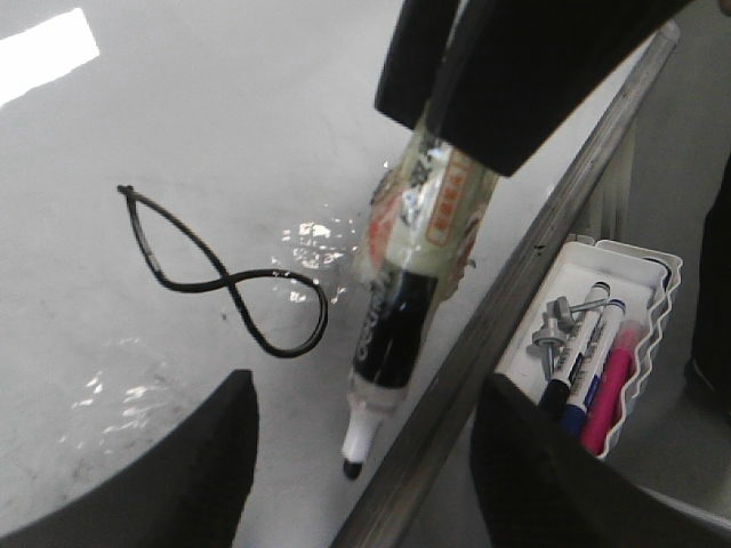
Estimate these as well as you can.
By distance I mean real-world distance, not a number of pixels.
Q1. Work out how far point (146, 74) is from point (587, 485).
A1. around 20 centimetres

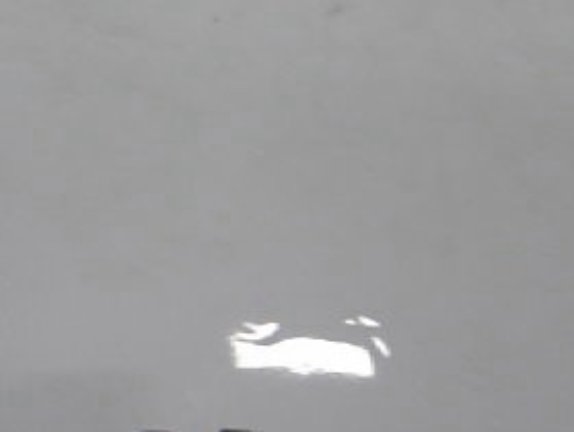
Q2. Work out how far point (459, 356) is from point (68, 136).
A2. around 8 centimetres

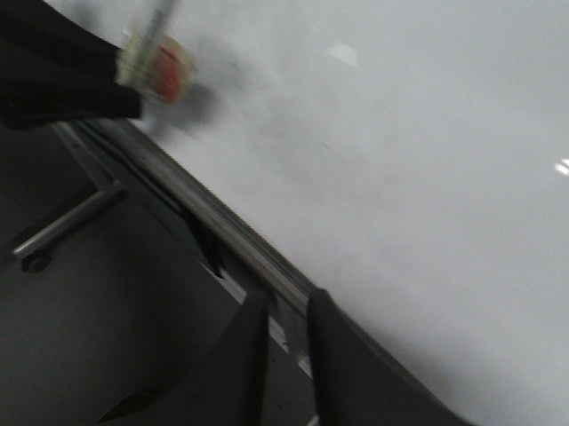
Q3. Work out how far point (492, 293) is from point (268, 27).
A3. around 17 centimetres

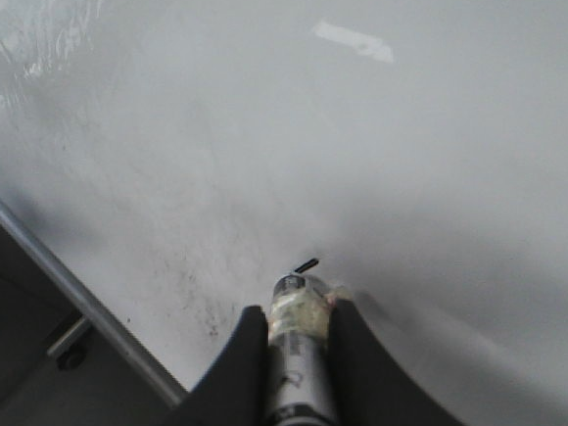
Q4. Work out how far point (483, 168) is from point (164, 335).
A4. around 21 centimetres

